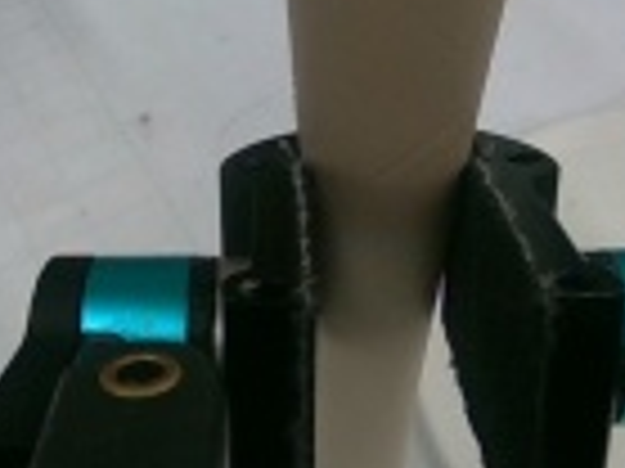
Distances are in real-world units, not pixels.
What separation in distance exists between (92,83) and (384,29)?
35.9cm

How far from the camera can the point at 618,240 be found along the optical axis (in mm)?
361

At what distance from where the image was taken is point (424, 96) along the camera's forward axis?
0.283ft

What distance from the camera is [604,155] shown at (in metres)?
0.38

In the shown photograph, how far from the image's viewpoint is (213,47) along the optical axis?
435mm

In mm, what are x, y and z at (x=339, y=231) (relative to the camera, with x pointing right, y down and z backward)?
(3, 0, -96)

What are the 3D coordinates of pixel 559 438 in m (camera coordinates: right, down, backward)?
(0.017, 0.014, -0.071)

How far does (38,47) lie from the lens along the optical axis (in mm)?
435

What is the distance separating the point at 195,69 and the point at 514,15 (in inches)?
5.82

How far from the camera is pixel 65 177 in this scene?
1.289ft

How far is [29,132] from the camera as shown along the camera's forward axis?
406 mm

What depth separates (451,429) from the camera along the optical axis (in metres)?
0.32

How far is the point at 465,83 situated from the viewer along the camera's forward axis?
0.09 meters

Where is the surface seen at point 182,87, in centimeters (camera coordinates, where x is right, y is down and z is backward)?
(-5.7, -6.4, -42.1)

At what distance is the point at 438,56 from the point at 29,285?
1.003ft

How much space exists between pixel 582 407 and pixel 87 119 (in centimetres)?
36.4

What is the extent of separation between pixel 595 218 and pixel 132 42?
0.703 feet
